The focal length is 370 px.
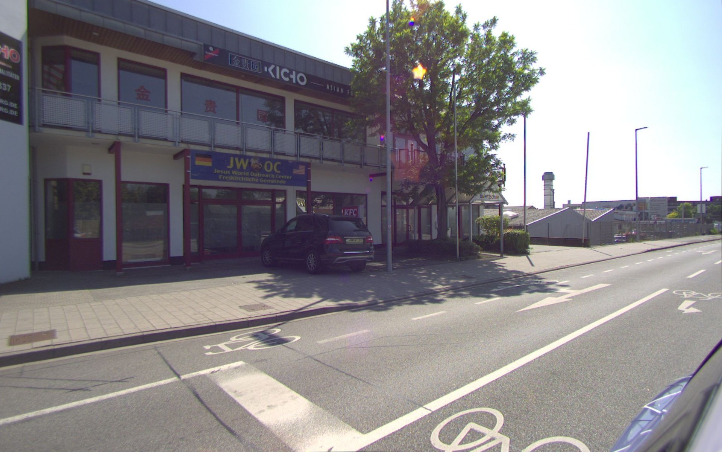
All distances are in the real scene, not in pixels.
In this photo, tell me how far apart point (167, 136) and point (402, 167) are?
34.9ft

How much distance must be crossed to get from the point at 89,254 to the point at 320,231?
7.63 metres

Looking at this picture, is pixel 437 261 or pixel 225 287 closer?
pixel 225 287

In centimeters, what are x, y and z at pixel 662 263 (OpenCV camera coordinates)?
(1233, 159, 1501)

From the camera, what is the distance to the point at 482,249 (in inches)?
640

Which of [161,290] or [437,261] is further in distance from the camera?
[437,261]

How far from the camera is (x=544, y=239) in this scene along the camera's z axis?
26636 millimetres

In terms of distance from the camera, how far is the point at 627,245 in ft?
82.3

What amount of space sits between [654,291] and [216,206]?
45.3 feet

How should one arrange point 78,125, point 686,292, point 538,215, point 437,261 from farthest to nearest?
point 538,215, point 437,261, point 78,125, point 686,292

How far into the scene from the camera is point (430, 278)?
10.7 m

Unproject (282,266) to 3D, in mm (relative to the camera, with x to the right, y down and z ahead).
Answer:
(-2599, 1534, 13176)

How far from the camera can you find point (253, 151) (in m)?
13.8

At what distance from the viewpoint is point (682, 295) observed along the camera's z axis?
25.5 feet

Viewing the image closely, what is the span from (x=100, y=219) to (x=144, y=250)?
5.37 feet

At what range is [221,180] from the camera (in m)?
13.1

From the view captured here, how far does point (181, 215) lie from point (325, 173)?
6.73m

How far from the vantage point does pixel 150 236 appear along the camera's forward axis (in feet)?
43.0

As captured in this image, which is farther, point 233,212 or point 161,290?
point 233,212

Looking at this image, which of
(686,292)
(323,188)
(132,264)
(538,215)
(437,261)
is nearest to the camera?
(686,292)

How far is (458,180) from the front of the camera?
15.4 m

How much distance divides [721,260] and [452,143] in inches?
458

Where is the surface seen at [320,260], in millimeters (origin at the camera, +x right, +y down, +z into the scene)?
(-1022, 1081, 10762)
